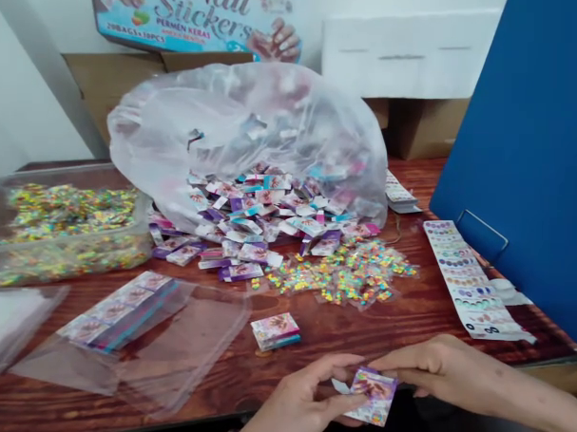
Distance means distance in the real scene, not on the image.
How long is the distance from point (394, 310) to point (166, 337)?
1.189 ft

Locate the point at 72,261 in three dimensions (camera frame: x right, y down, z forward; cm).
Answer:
(-40.9, 11.8, 57.5)

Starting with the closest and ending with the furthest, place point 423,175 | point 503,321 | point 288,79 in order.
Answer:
1. point 503,321
2. point 288,79
3. point 423,175

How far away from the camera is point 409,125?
1.086 metres

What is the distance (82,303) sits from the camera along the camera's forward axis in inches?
19.38

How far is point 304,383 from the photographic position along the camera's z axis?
242 millimetres

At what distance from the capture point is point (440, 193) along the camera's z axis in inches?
27.95

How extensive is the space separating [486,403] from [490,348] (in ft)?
0.785

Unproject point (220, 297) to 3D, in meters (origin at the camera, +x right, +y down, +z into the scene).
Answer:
(-0.115, 0.182, 0.486)

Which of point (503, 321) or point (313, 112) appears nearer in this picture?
point (503, 321)

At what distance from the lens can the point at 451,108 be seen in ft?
3.338

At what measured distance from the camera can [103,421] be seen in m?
0.305

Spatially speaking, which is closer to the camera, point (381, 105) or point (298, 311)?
point (298, 311)

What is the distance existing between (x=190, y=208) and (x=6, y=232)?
1.296 feet

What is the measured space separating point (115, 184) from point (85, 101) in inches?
13.72

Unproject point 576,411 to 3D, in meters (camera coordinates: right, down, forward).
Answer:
(0.203, 0.180, 0.170)

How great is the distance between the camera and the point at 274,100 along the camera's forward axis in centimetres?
79.6

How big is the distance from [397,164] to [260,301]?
92.2 centimetres

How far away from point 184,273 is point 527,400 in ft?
1.772

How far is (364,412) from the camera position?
24.2cm

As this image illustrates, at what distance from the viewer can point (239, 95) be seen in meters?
0.821

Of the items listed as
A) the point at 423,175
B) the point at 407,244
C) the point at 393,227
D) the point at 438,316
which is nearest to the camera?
the point at 438,316

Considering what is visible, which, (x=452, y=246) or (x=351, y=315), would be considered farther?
(x=452, y=246)
